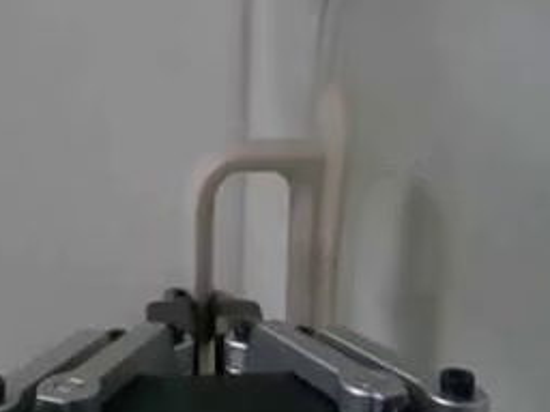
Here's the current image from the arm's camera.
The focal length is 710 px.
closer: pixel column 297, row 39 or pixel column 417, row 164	Pixel column 417, row 164
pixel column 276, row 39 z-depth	48.9 cm
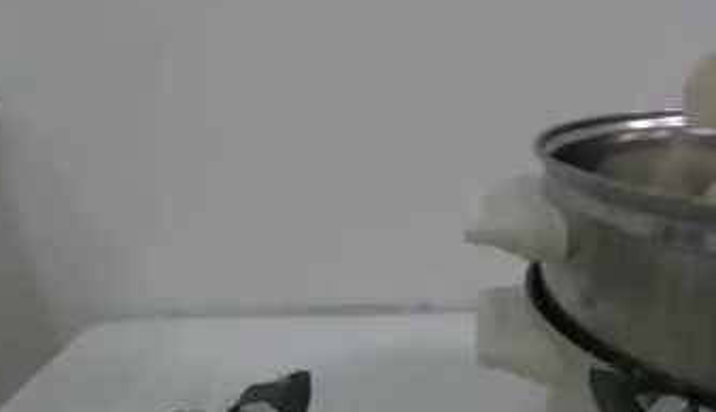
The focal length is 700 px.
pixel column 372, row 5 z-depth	63.4 cm
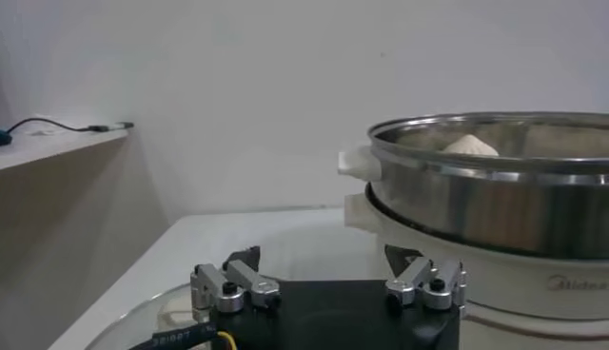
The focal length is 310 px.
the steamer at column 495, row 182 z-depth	22.4 cm
